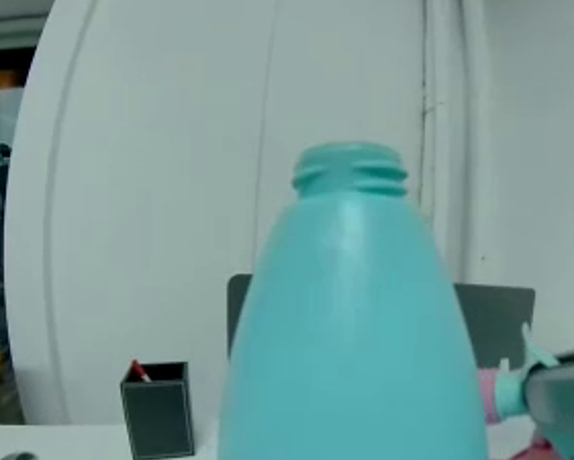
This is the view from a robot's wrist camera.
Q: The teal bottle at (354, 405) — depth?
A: ~0.039 m
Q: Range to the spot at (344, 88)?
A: ~0.861 m
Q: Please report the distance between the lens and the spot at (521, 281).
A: ~0.765 m
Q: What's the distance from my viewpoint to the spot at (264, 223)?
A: ~0.754 m
